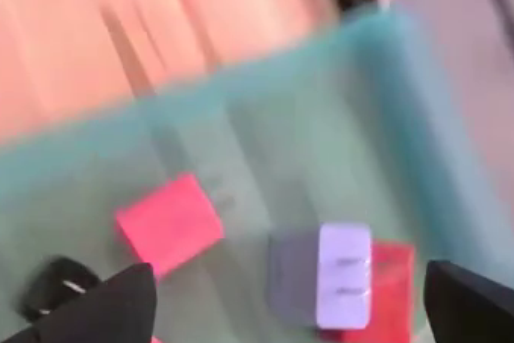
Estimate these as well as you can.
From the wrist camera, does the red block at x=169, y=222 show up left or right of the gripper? left
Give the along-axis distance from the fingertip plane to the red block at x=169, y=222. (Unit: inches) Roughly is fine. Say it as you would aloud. four inches
